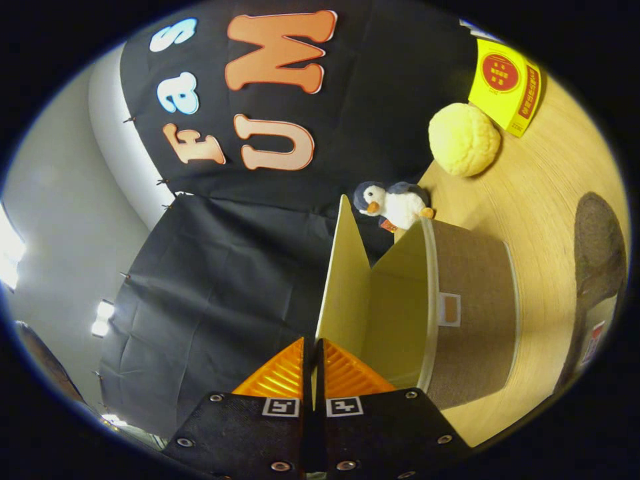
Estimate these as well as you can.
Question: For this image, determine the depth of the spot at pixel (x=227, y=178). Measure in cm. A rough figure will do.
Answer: About 99 cm from the camera.

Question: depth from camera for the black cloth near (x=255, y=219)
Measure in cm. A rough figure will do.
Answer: 108 cm, roughly.

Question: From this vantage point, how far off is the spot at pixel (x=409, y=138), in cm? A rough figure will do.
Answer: It's 57 cm away.

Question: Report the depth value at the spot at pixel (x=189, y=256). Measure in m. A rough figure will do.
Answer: Looks like 0.89 m.

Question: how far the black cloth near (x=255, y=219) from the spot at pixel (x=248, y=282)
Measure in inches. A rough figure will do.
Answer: 16 in or so.

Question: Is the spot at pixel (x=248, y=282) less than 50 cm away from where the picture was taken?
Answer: nope

